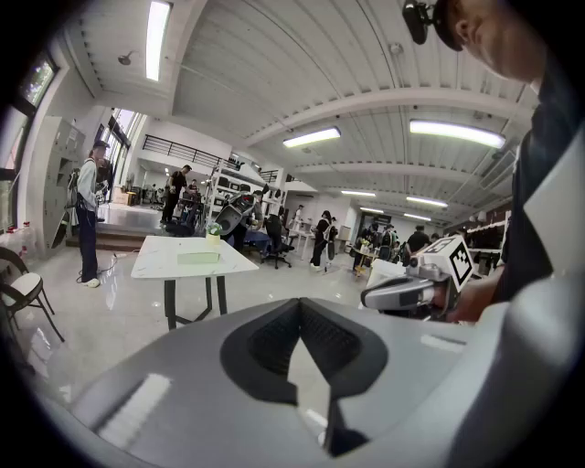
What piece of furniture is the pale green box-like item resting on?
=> a white-topped table
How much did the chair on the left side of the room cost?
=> The photo can't tell us what the chair cost.
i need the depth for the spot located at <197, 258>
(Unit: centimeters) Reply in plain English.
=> The depth is 70 cm.
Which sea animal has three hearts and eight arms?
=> an octopus
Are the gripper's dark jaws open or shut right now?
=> The gripper looks partly open, with a gap between its dark jaws.
